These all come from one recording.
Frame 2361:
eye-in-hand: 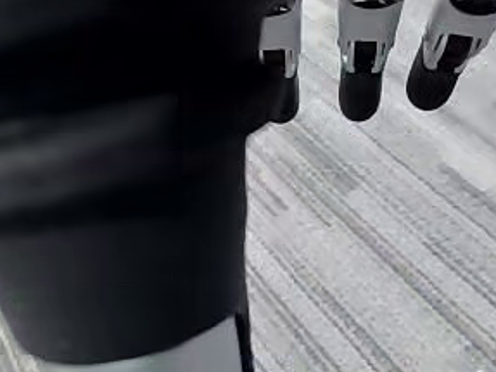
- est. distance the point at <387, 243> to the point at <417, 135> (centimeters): 14.4
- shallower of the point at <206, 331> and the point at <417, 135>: point at <206, 331>
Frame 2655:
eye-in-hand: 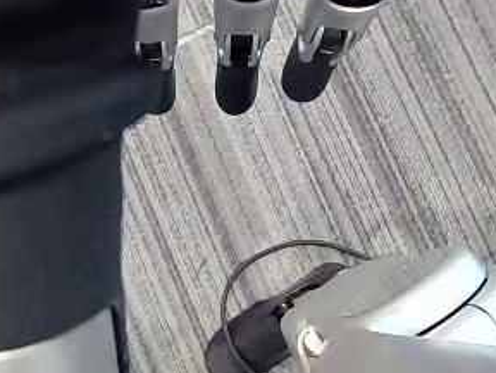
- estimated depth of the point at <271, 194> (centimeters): 59.4
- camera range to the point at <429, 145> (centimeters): 59.3
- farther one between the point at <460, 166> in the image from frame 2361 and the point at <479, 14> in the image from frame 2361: point at <460, 166> in the image from frame 2361
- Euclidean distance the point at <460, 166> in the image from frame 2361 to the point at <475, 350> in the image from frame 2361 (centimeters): 20.4
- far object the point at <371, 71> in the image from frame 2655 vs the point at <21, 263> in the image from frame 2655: point at <371, 71> in the image from frame 2655
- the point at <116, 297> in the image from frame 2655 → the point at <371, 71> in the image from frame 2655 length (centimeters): 57.4
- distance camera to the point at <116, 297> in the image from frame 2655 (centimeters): 6.5
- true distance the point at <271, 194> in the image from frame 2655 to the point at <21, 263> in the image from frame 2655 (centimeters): 54.3
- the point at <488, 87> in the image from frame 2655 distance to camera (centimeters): 59.6
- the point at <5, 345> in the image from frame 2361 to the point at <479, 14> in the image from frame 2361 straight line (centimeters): 60.4
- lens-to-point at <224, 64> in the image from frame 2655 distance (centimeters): 18.7
